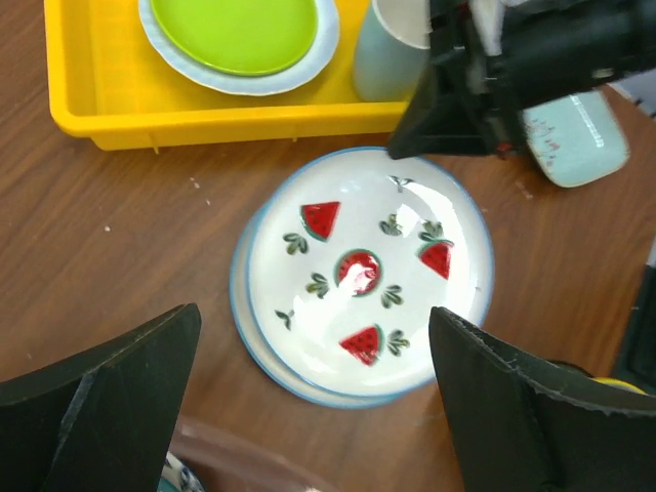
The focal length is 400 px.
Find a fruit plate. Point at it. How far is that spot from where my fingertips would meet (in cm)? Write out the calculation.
Where the fingertips would meet: pixel (312, 315), depth: about 14.8 cm
Fruit plate: pixel (370, 240), depth: about 33.7 cm
Ahead = object depth - fingertip depth = 33.7 - 14.8 = 18.9 cm
Right of the fingertips: about 3.8 cm
Down from the fingertips: about -3.2 cm
Straight-line distance = sqrt(ahead^2 + right^2 + down^2) = sqrt(18.9^2 + 3.8^2 + (-3.2)^2) = 19.5 cm
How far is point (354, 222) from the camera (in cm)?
33.4
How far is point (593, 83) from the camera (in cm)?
21.0
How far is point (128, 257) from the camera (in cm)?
33.2
